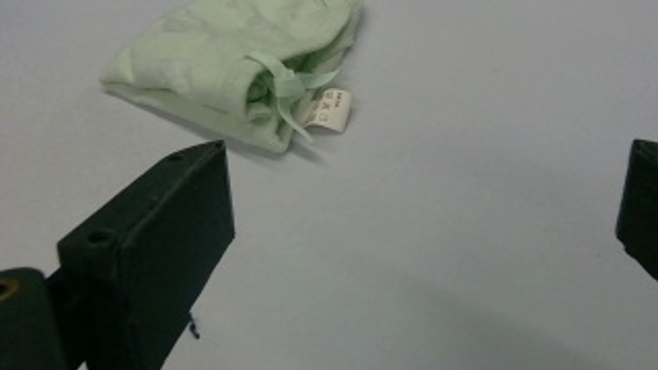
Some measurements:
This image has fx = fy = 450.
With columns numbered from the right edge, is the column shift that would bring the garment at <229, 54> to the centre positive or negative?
Negative.
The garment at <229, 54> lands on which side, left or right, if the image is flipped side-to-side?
Right.
